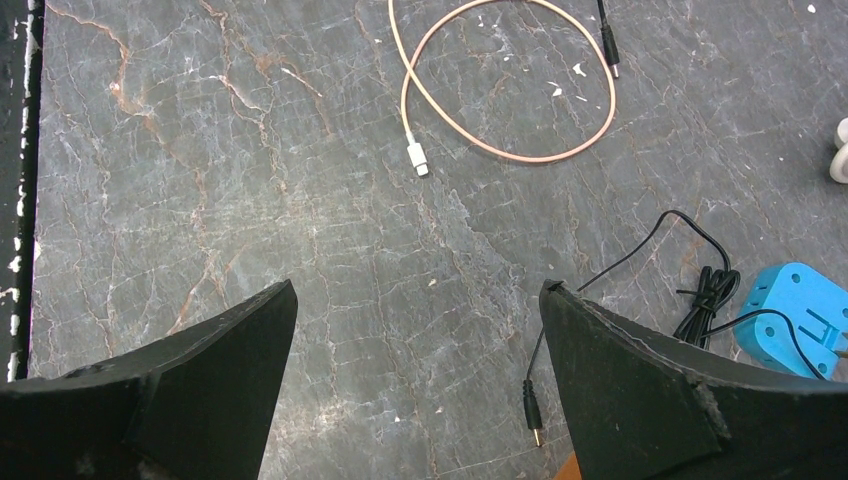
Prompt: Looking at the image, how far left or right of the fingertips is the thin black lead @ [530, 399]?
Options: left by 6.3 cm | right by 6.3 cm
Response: right by 6.3 cm

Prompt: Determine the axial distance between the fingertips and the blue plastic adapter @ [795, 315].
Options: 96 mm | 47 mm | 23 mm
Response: 47 mm

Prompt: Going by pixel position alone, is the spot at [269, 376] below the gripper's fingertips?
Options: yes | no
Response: yes

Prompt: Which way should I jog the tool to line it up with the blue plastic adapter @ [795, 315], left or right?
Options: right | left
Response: right

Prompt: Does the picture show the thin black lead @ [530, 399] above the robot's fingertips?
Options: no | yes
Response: no

